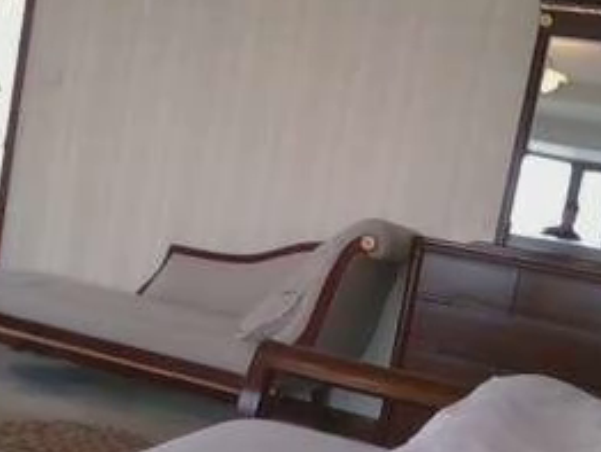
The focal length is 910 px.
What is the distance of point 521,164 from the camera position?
3544mm

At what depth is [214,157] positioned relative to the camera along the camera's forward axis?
13.187 feet

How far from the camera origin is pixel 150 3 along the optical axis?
4156 millimetres

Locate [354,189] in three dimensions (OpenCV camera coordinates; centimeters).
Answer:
(22.6, -14.3, 381.0)

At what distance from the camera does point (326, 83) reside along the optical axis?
3.877 meters

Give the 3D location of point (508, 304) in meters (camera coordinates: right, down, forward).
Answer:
(0.722, 0.273, 3.123)

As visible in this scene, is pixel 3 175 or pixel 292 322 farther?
pixel 3 175

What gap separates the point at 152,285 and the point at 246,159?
26.72 inches

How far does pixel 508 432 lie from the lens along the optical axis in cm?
107.4

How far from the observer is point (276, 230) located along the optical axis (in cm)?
390.5

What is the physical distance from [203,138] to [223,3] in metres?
0.575

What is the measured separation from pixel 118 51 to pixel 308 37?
0.887 m

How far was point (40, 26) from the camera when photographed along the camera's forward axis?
4324 millimetres

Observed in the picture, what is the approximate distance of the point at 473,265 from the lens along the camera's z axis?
3.176 meters

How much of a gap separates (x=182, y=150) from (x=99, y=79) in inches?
20.53

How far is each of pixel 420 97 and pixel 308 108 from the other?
47.6 cm

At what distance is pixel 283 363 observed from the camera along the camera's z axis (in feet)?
6.010

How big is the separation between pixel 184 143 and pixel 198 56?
1.233 ft

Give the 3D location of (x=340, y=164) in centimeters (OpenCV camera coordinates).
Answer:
(16.9, -24.7, 383.5)
